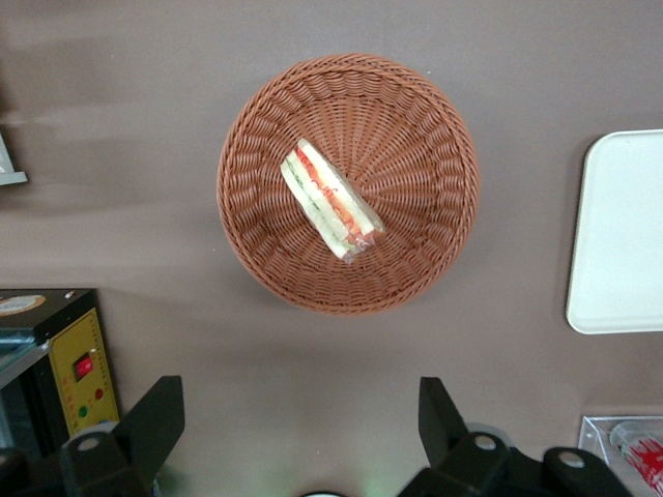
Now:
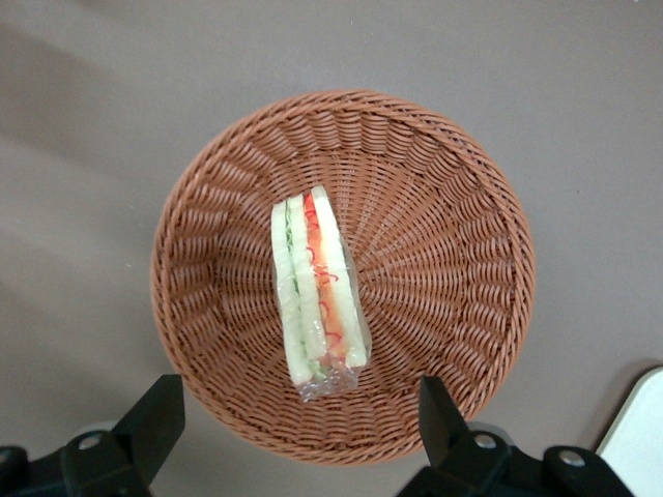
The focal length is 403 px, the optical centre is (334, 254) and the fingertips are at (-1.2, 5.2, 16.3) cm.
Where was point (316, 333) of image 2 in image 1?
[338, 225]
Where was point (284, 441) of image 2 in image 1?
[360, 305]
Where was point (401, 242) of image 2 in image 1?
[371, 147]
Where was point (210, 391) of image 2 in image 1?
[301, 296]
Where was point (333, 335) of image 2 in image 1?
[348, 222]
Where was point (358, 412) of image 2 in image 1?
[400, 268]
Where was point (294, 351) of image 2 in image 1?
[331, 241]
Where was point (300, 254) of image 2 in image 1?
[309, 186]
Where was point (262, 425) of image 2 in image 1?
[342, 302]
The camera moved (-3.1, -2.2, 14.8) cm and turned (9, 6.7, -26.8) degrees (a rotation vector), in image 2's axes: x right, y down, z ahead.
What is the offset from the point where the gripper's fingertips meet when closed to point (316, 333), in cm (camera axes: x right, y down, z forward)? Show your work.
Match in image 1: (338, 225)
Lens distortion: small
Corrected for the turn = (338, 225) rotated by (-9, -6.7, 26.8) degrees = (290, 280)
Shift in y = 280 − 333 = -53 px
Pixels from centre = 280 − 254 = 26 px
Depth = (focal length × move down − pixels from centre × move ahead) / shift = (403 × (-2.2) − 26 × 14.8) / (-53) = (-886.6 − 384.8) / (-53) = -1271.4 / (-53) = 24.0 cm
Right of the camera = (x − centre x) × depth / focal length = (316 − 334) × 24.0 / 403 = -1.1 cm
Down from the camera = (y − centre y) × depth / focal length = (333 − 254) × 24.0 / 403 = 4.7 cm
From the fingertips = (right, down, depth) − fingertips = (-1.1, 4.7, 24.0) − (-1.2, 5.2, 16.3) = (0.1, -0.5, 7.7) cm
Would closing now pinch that exact spot? no
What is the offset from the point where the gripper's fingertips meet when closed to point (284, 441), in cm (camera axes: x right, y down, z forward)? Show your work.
Match in image 1: (360, 305)
Lens distortion: small
Corrected for the turn = (360, 305) rotated by (-9, -6.7, 26.8) degrees = (273, 365)
Shift in y = 365 − 441 = -76 px
Pixels from centre = 365 − 254 = 111 px
Depth = (focal length × move down − pixels from centre × move ahead) / shift = (403 × (-2.2) − 111 × 14.8) / (-76) = (-886.6 − 1642.8) / (-76) = -2529.4 / (-76) = 33.3 cm
Right of the camera ≈ -4.2 cm
Down from the camera ≈ 15.6 cm
From the fingertips = (right, down, depth) − fingertips = (-4.2, 15.6, 33.3) − (-1.2, 5.2, 16.3) = (-3.0, 10.4, 17.0) cm
Would closing now pinch that exact spot? no
